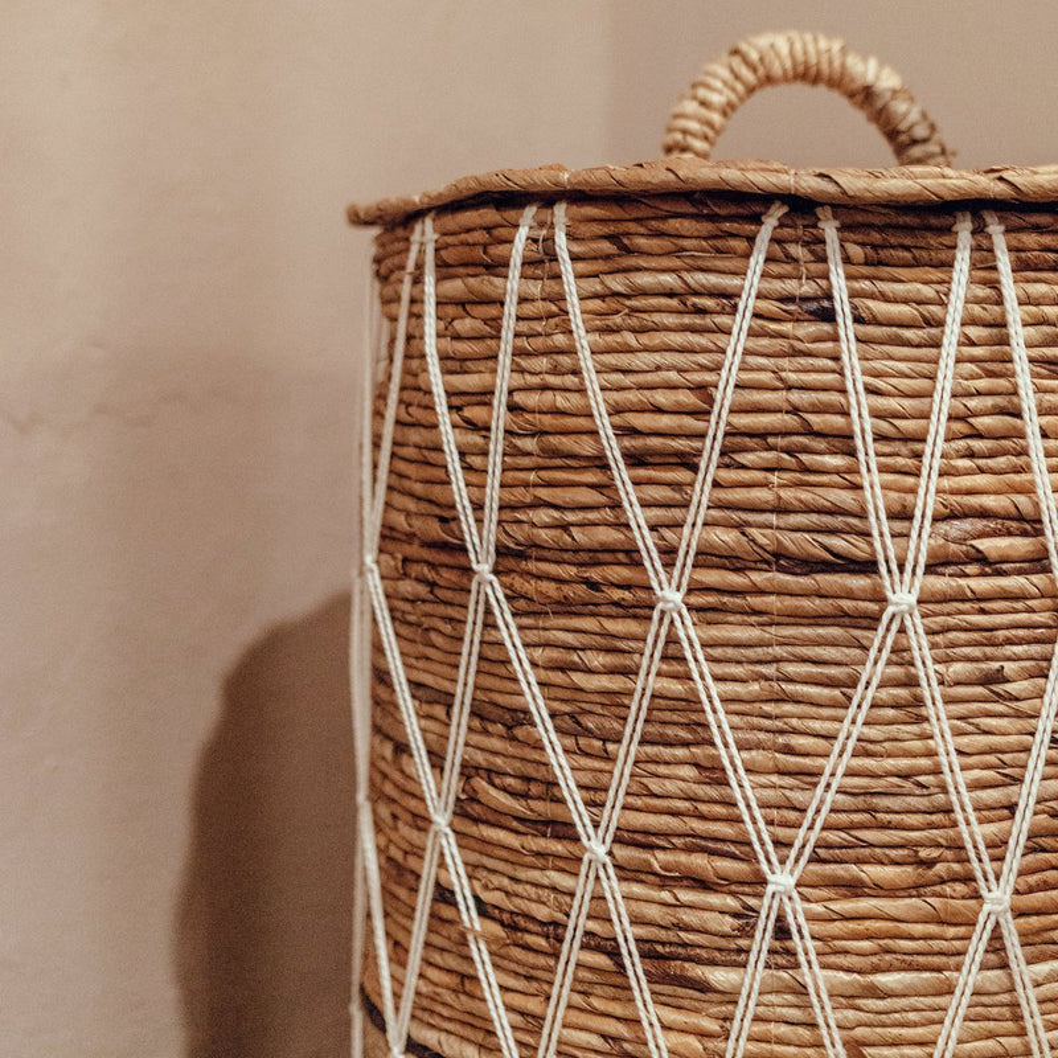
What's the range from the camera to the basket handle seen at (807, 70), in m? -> 0.868
